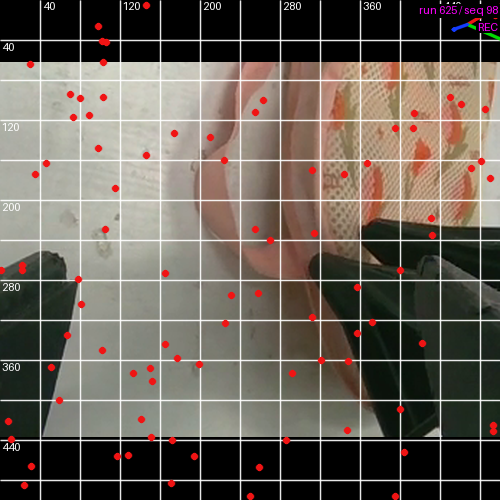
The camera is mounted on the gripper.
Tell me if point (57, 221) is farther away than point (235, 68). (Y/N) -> N.
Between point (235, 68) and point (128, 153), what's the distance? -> 2.9 inches.
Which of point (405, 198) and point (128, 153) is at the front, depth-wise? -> Point (128, 153).
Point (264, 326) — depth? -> 12.0 inches.
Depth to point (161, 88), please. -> 10.2 inches.
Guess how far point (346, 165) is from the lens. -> 10.8 inches.
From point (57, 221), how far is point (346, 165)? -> 5.0 inches.
